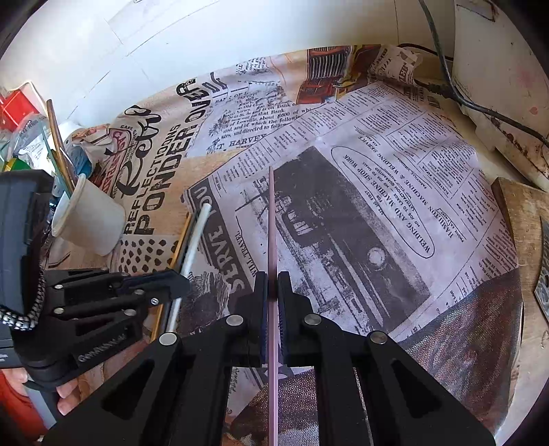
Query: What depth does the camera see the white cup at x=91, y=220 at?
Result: Roughly 19.5 centimetres.
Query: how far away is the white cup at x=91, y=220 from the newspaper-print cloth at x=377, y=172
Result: Roughly 31.9 centimetres.
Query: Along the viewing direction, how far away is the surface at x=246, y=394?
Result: Roughly 12.1 centimetres.
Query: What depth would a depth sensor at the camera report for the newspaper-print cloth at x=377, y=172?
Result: Roughly 16.5 centimetres.
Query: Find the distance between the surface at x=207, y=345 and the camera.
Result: Roughly 6.4 centimetres.
